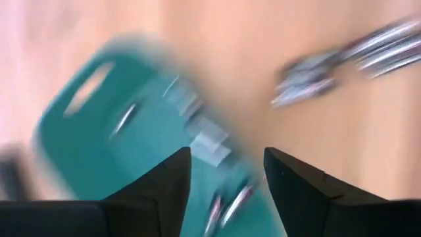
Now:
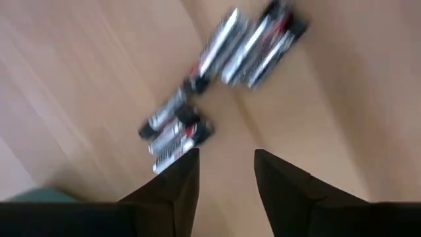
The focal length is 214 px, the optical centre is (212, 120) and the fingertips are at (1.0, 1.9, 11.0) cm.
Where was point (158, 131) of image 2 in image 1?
[297, 71]
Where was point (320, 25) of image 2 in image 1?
out of view
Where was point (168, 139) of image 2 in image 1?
[300, 81]
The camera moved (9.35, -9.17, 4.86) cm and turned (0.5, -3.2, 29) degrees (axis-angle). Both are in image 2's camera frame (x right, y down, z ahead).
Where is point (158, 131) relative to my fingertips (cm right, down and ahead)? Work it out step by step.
Same point in image 1: (297, 71)
Lens distortion: small
With the camera's turn undone = (297, 71) rotated by (-0.5, 3.2, -29) degrees = (275, 33)
Shift in x = 275 − 158 = 117 px
Pixels from centre = 275 − 212 = 63 px
Depth = (focal length × move right − pixels from centre × move ahead) / shift = (214 × 9.35 − 63 × 4.86) / 117 = (2000.9 − 306.18) / 117 = 1694.72 / 117 = 14.5 cm
Right of the camera = (x − centre x) × depth / focal length = (158 − 212) × 14.5 / 214 = -3.7 cm
Down from the camera = (y − centre y) × depth / focal length = (131 − 120) × 14.5 / 214 = 0.7 cm
Offset = (right, down, depth) − fingertips = (-3.7, 0.7, 14.5) − (1.0, 1.9, 11.0) = (-4.7, -1.2, 3.5) cm
Between the fingers? no
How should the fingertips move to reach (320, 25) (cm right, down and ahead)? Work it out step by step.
Same point in image 1: out of view, so can't triangulate
Estimated depth ≈ 11.5 cm
Right of the camera = (x − centre x) × depth / focal length = (320 − 212) × 11.5 / 214 = 5.8 cm
Down from the camera = (y − centre y) × depth / focal length = (25 − 120) × 11.5 / 214 = -5.1 cm
Offset = (right, down, depth) − fingertips = (5.8, -5.1, 11.5) − (1.0, 1.9, 11.0) = (4.8, -7.0, 0.5) cm
Between the fingers? no
